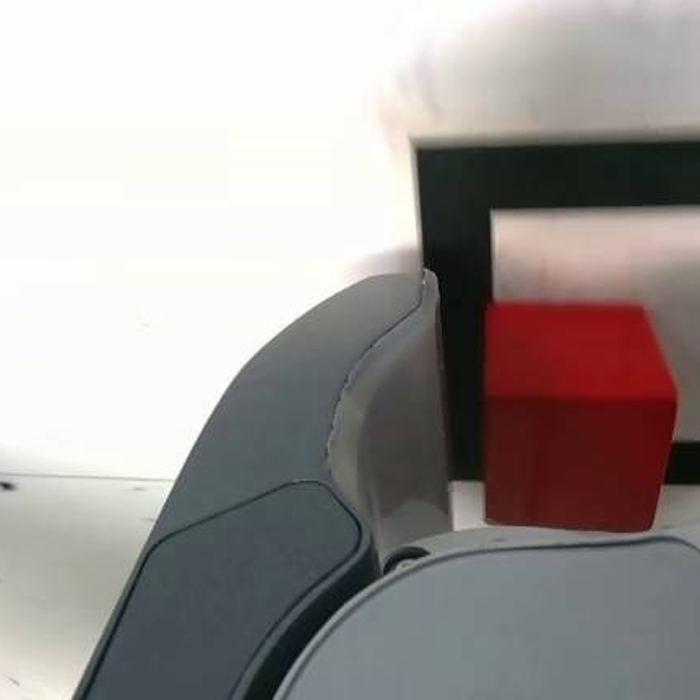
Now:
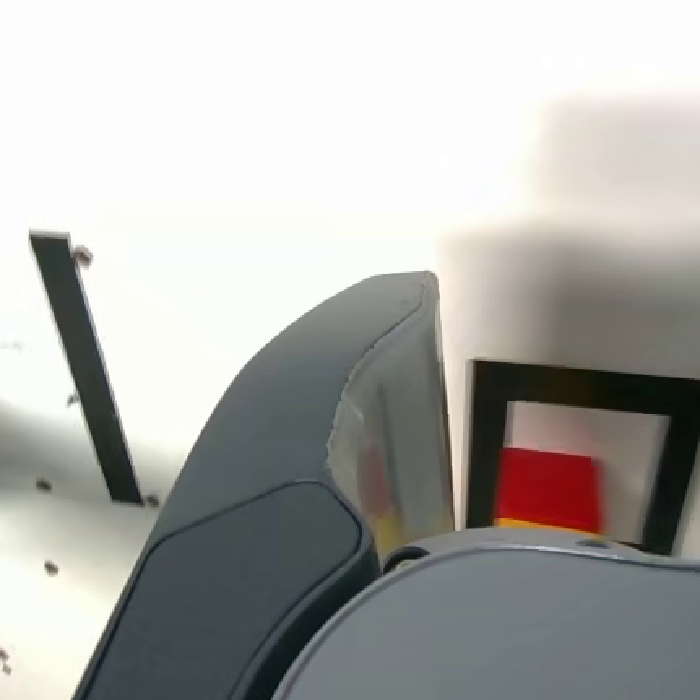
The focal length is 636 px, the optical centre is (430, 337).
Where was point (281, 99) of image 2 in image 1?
out of view
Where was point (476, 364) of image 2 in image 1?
[431, 153]
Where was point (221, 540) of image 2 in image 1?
on the gripper
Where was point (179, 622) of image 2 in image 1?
on the gripper
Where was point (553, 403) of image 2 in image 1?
[567, 210]
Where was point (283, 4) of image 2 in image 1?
out of view
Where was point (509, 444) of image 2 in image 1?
[500, 294]
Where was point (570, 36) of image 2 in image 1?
out of view
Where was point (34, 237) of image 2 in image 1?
out of view
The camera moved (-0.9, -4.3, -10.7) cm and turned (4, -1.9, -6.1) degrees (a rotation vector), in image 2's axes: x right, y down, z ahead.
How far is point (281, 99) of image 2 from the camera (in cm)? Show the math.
Same point in image 1: out of view, so can't triangulate
Depth ≈ 22.3 cm
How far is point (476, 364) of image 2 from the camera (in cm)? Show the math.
Same point in image 1: (431, 153)
Lens distortion: small
With the camera's turn undone = (431, 153) rotated by (-4, 1.9, 6.1) degrees = (469, 202)
Disparity in y = 202 − 364 = -162 px
Pixels from centre = 202 − 337 = -135 px
Depth = (focal length × move down − pixels from centre × move ahead) ÷ disparity = (636 × (-4.3) − (-135) × (-10.7)) ÷ (-162) = (-2734.8 − 1444.5) ÷ (-162) = -4179.3 ÷ (-162) = 25.8 cm
